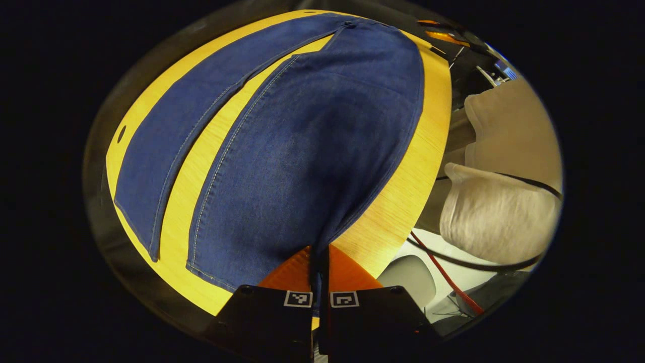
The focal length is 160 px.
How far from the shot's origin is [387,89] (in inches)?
6.28

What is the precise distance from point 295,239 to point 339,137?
0.391 ft

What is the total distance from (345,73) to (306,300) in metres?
0.253

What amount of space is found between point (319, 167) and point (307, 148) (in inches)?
0.96

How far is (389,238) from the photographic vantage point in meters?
0.145

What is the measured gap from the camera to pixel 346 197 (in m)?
0.144

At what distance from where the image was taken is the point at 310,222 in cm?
14.3

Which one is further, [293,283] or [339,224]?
[339,224]

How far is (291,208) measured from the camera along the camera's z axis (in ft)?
0.472

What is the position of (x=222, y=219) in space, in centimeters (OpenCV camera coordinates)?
(-10.4, 4.1, 14.2)

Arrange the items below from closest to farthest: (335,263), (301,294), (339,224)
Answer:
(301,294) < (335,263) < (339,224)

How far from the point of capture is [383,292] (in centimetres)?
6.2

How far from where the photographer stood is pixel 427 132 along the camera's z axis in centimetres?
15.8

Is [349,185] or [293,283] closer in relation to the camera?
[293,283]

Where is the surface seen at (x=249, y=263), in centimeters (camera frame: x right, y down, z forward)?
(-7.5, 9.2, 13.6)

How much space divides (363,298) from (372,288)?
1.7cm

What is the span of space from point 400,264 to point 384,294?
545 millimetres

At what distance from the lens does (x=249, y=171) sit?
0.485 feet

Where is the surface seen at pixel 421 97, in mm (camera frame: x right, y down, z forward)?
(139, -140, 163)

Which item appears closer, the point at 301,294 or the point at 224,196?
the point at 301,294

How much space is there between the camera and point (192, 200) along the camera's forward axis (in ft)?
0.487

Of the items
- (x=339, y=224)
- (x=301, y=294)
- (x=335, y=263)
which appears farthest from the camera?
(x=339, y=224)

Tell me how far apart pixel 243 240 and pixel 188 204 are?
0.094 m
